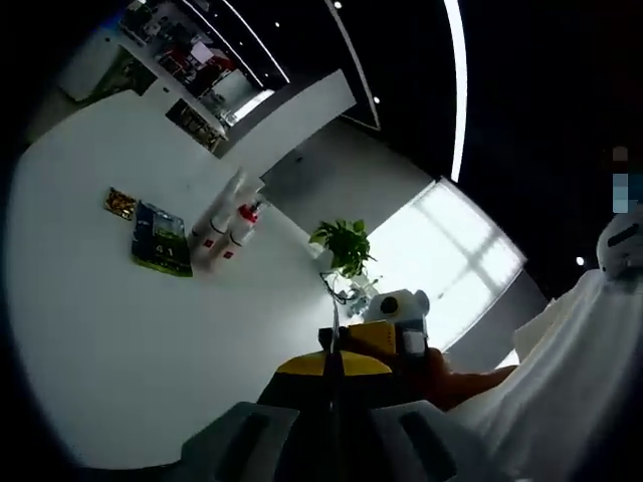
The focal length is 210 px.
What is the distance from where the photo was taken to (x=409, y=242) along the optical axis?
2536mm

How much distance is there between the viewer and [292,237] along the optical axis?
1.193 m

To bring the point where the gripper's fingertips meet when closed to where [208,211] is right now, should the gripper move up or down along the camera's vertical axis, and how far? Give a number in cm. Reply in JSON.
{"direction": "up", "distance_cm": 12.4}

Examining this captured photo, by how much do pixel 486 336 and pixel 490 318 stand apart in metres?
0.219

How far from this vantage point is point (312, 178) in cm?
322.4

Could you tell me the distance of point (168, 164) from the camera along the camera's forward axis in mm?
425

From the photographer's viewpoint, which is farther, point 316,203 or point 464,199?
point 316,203

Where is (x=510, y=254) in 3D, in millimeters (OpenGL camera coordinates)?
(2332, -10, -2035)

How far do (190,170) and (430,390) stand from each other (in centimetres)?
79.6

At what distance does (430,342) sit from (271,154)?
3.158 metres

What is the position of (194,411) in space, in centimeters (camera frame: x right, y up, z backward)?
(-14.4, -16.5, -14.0)

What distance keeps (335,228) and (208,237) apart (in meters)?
0.961

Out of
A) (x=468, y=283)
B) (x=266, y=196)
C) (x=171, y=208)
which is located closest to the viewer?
(x=171, y=208)

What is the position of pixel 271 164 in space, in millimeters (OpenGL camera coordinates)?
(-860, 1290, -2785)

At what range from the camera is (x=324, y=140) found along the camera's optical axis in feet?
11.271

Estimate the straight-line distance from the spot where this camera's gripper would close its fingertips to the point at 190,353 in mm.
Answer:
198

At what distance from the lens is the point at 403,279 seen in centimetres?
243.0

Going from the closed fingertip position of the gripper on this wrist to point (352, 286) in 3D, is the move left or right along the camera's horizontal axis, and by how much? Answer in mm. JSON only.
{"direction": "right", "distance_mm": 136}

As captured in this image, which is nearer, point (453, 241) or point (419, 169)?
point (453, 241)

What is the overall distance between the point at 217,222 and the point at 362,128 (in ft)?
12.466

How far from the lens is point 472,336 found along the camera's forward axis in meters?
1.914

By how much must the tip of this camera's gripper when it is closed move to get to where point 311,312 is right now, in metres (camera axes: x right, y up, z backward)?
(-0.059, -0.134, -0.522)

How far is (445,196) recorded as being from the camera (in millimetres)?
2550

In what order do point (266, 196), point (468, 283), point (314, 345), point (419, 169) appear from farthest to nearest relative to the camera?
point (266, 196), point (419, 169), point (468, 283), point (314, 345)

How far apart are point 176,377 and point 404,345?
0.769 feet

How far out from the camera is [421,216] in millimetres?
2580

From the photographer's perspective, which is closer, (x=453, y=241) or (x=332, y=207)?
(x=453, y=241)
